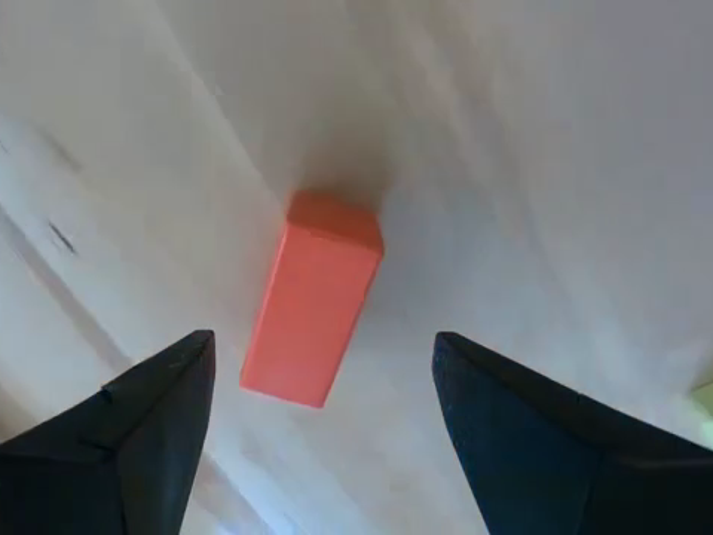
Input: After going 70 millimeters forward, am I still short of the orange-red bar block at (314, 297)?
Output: no
